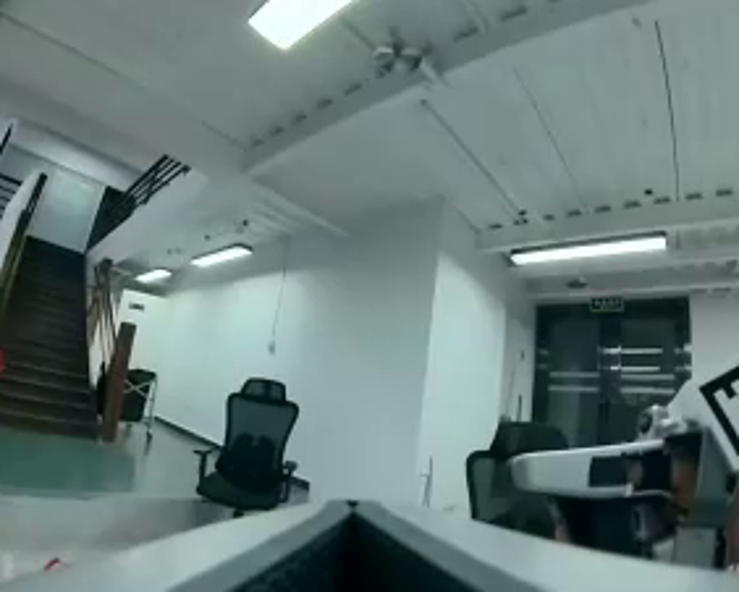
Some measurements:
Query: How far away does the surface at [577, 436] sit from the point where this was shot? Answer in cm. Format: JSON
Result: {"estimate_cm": 434}
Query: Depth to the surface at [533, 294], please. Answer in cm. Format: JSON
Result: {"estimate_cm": 475}
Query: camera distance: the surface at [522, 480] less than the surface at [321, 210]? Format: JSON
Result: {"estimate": true}
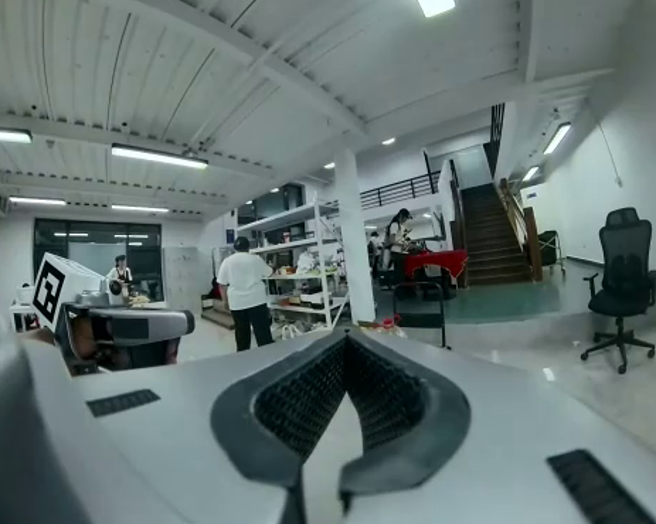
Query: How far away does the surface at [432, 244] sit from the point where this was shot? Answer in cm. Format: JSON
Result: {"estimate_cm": 428}
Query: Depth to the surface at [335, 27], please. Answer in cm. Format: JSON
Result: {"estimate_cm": 103}
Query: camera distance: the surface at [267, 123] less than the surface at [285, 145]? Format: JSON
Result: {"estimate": true}
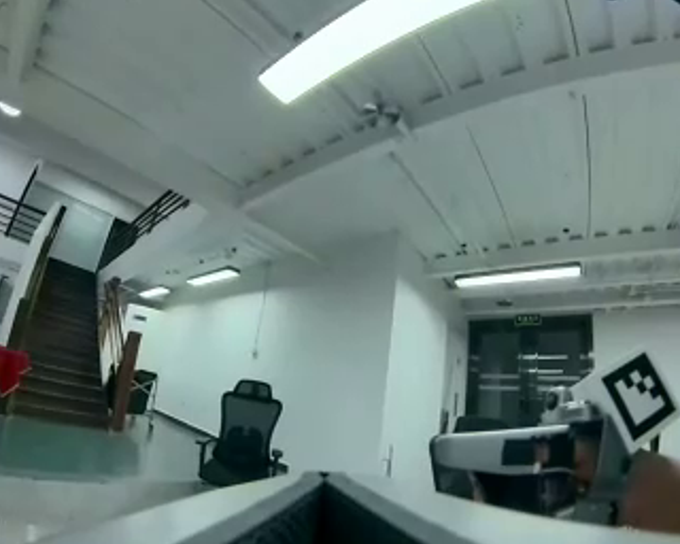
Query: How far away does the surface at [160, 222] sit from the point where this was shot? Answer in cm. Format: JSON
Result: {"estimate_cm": 470}
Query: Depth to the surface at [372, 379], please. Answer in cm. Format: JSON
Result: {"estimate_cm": 279}
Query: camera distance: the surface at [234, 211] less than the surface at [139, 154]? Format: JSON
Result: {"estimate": false}
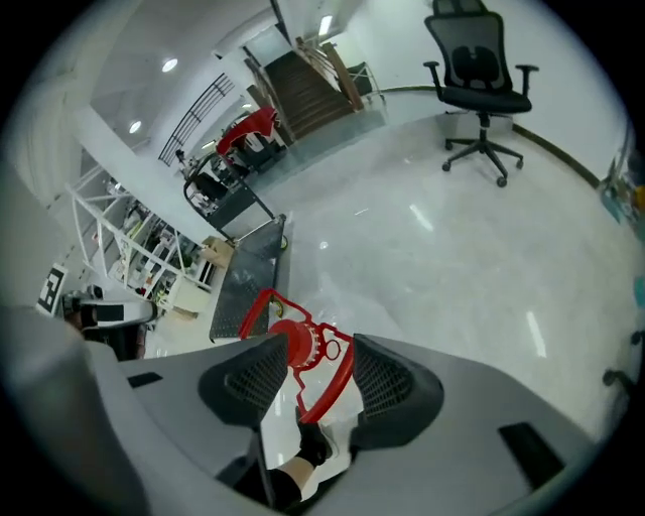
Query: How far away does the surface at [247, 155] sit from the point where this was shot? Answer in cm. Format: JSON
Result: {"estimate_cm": 216}
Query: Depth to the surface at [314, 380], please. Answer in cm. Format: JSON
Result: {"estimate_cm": 59}
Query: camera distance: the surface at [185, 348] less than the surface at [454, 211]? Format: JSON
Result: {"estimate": false}
